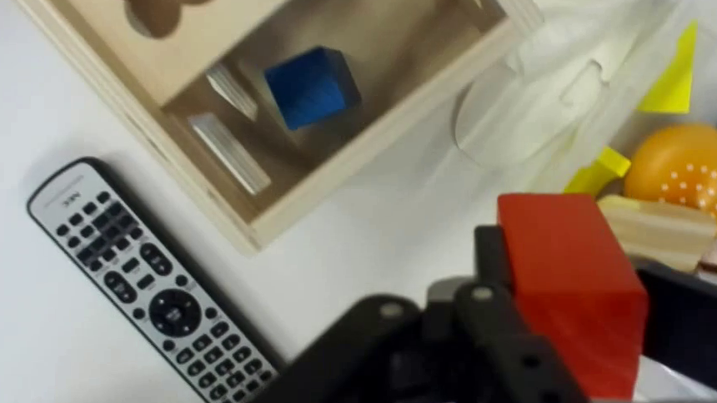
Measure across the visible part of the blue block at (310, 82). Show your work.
Real size: about 3.1 cm
Opposite edges: (298, 55), (327, 119)
Size in pixels = sqrt((327 - 298)^2 + (119 - 55)^2) = 70 px
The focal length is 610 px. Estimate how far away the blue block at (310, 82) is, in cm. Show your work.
Distance from the camera = focal length * real size / size in pixels = 610 * 3.1 / 70 = 27.0 cm
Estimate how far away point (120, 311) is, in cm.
35.6
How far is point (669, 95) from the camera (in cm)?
31.2
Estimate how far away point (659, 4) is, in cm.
32.1
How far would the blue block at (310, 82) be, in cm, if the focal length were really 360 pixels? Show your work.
Distance from the camera = focal length * real size / size in pixels = 360 * 3.1 / 70 = 15.9 cm
